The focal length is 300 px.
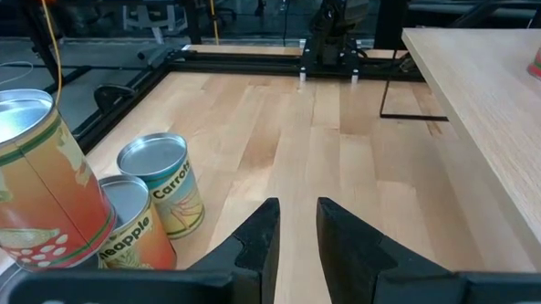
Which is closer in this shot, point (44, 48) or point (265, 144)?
point (265, 144)

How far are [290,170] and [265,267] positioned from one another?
1.135 ft

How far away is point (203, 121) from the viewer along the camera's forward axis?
510mm

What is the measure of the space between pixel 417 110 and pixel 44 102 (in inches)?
20.76

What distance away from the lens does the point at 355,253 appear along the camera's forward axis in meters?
0.068

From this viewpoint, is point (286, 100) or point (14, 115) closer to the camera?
point (14, 115)

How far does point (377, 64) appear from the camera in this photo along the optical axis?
63.3cm

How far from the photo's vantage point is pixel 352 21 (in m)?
0.549

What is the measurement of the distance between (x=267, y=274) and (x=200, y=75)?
647mm

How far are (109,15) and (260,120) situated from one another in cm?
364.1

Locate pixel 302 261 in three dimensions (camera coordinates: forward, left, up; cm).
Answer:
(30.1, -3.3, -11.2)

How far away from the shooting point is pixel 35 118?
0.154 meters

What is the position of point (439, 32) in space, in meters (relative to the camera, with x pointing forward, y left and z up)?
(0.397, -0.227, 0.161)

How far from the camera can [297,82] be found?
0.618 metres

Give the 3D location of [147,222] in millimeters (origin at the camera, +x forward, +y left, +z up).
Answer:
(242, 102, -58)

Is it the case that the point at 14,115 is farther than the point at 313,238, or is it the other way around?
the point at 313,238

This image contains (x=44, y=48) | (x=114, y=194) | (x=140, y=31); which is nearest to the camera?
(x=114, y=194)

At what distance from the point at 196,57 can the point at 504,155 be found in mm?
642

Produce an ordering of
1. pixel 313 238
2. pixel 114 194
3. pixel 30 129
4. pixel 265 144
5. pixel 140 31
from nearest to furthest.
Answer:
pixel 30 129 < pixel 114 194 < pixel 313 238 < pixel 265 144 < pixel 140 31

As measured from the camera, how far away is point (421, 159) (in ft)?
1.371

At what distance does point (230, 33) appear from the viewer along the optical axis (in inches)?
129.28

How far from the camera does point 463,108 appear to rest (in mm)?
246

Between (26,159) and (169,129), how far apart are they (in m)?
0.357
